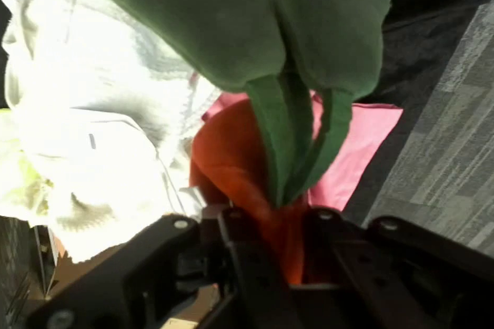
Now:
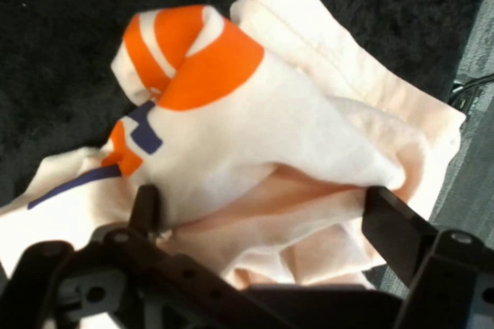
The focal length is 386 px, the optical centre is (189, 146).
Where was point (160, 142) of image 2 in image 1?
out of view
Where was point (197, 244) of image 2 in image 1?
out of view
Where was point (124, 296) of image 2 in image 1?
on the gripper
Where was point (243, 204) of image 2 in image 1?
out of view
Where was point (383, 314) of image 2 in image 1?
on the gripper
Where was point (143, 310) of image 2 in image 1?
on the gripper
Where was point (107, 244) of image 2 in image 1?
on the gripper
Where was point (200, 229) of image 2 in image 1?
out of view
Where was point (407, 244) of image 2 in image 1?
on the gripper
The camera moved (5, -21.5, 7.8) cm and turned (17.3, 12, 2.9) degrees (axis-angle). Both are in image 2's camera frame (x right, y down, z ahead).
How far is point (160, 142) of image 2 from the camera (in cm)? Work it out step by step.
In image 1: out of view, so can't triangulate
Depth ~ 14.6 cm
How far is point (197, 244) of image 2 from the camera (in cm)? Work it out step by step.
In image 1: out of view, so can't triangulate
Depth ~ 14.8 cm
